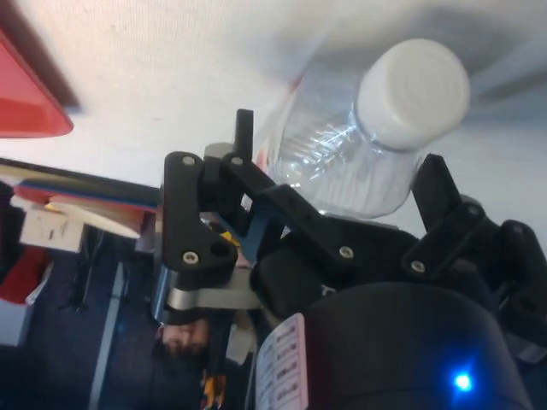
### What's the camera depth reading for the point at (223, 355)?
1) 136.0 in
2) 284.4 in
1) 136.0 in

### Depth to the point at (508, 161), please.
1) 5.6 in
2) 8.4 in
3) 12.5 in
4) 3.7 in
3) 12.5 in

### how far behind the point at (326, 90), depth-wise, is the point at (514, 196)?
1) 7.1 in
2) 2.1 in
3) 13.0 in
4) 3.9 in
1) 7.1 in

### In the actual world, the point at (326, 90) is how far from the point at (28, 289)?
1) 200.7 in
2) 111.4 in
2) 111.4 in

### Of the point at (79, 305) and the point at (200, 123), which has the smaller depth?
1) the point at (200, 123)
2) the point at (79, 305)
1) the point at (200, 123)

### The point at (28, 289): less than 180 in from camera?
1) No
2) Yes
2) Yes

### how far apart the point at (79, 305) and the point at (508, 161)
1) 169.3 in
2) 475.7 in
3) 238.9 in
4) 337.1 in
1) 169.3 in

